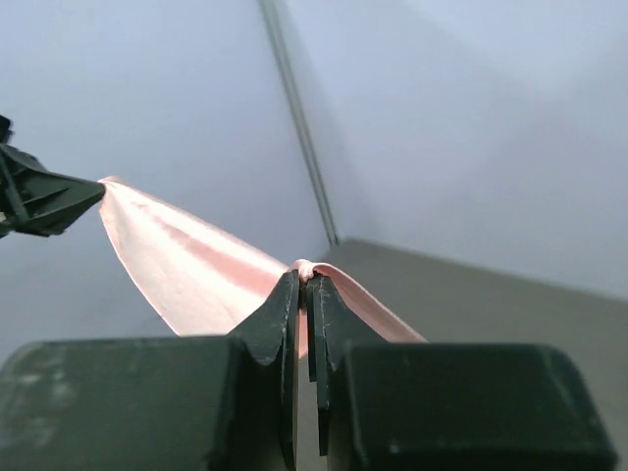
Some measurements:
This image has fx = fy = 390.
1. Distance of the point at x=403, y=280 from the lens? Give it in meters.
0.899 meters
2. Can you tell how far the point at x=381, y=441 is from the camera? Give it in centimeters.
3.1 centimeters
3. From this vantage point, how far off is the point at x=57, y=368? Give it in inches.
1.3 inches
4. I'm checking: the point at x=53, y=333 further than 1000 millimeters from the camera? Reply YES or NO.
NO
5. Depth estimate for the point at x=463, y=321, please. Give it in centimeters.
74.1 centimeters
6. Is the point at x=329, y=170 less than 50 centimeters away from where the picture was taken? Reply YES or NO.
NO
